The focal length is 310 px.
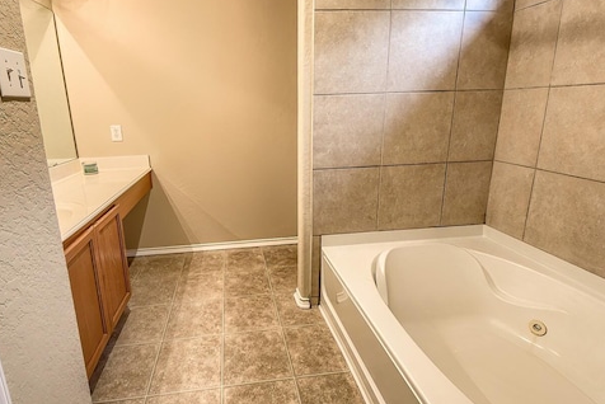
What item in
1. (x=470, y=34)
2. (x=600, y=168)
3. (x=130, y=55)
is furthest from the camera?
(x=130, y=55)

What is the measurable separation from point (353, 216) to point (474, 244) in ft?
2.36

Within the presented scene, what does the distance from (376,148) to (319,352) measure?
1.15 m

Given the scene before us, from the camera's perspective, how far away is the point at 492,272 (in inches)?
69.4

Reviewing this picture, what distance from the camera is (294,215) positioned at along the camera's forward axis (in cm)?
286

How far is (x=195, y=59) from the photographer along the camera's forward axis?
2.31 meters

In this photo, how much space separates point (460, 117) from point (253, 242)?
6.19ft

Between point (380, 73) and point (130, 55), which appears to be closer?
point (380, 73)

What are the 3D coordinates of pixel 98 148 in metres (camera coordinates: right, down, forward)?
(-1.64, -0.43, 2.33)

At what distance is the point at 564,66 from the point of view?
1.50m

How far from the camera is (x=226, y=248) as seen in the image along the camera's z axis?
2.79m

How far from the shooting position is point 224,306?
203 centimetres

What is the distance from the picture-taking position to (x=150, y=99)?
7.61 feet

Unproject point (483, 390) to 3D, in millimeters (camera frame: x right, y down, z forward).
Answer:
(724, 765, 1380)

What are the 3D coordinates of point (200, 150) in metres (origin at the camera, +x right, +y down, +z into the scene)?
(-0.87, -0.43, 2.51)

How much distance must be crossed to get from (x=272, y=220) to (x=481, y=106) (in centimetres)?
177

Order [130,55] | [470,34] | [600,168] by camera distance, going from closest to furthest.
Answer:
[600,168] < [470,34] < [130,55]

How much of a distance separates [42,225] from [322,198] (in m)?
1.31

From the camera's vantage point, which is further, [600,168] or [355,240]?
[355,240]

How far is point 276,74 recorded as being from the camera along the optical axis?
2483mm

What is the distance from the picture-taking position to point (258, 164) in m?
2.65

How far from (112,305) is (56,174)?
43.8 inches

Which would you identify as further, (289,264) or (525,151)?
(289,264)
